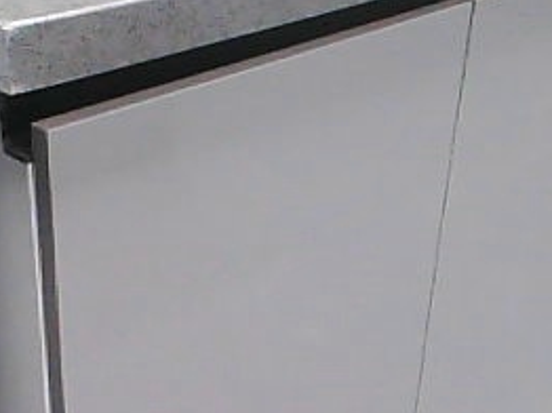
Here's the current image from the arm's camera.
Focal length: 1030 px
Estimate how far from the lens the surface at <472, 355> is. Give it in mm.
1253 millimeters
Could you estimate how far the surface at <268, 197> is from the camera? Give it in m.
0.860 meters
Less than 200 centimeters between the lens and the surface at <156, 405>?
yes
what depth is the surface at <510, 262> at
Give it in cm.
125.8 centimeters
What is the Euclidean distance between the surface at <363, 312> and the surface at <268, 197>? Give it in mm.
223 millimeters
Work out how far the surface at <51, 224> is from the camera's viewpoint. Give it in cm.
70.6 centimeters
